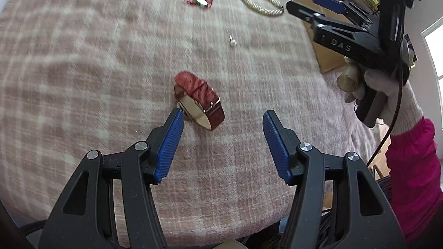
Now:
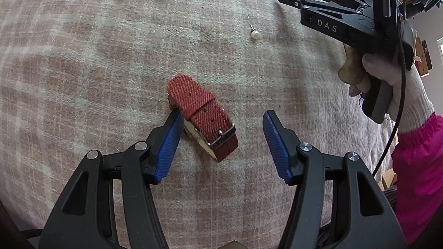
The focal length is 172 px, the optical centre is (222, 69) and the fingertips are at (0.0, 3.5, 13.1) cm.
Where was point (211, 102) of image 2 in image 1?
[204, 85]
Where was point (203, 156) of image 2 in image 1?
[200, 132]
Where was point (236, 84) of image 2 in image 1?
[221, 79]
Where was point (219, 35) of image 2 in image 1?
[206, 45]
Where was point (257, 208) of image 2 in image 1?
[247, 178]
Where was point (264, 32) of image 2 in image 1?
[240, 40]
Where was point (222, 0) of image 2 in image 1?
[207, 18]
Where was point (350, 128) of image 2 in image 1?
[324, 114]
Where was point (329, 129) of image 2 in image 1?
[302, 114]
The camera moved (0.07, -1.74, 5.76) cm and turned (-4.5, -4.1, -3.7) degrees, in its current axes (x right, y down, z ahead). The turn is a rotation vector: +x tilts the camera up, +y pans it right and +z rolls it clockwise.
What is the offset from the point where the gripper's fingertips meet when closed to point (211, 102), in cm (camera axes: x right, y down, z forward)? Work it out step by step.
Match in image 1: (204, 85)
Lens distortion: small
Without the rotation = (204, 85) rotated by (4.5, 4.1, 3.7) degrees = (216, 71)
Shift in y = 71 - 102 = -31 px
Pixels from centre = 71 - 69 = 2 px
Depth = (focal length * move down - pixels from centre * move ahead) / shift = (172 * (-1.74) - 2 * 5.76) / (-31) = (-299.28 - 11.52) / (-31) = -310.8 / (-31) = 10.0 cm
Right of the camera = (x - centre x) * depth / focal length = (211 - 222) * 10.0 / 172 = -0.6 cm
Down from the camera = (y - centre y) * depth / focal length = (102 - 69) * 10.0 / 172 = 1.9 cm
From the fingertips = (right, down, depth) - fingertips = (-0.6, 1.9, 10.0) - (0.0, 3.5, 13.1) = (-0.6, -1.6, -3.1) cm
If I closed now, would that point be between the fingertips? no
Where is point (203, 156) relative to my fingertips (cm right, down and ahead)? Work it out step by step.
Match in image 1: (200, 132)
Lens distortion: too large to triangulate
Depth by eye: about 12.8 cm
Right of the camera: about -1.6 cm
Down from the camera: about 7.2 cm
From the fingertips = (right, down, depth) - fingertips = (-1.6, 7.2, 12.8) - (0.0, 3.5, 13.1) = (-1.6, 3.7, -0.3) cm
If I closed now, would that point be between the fingertips? no
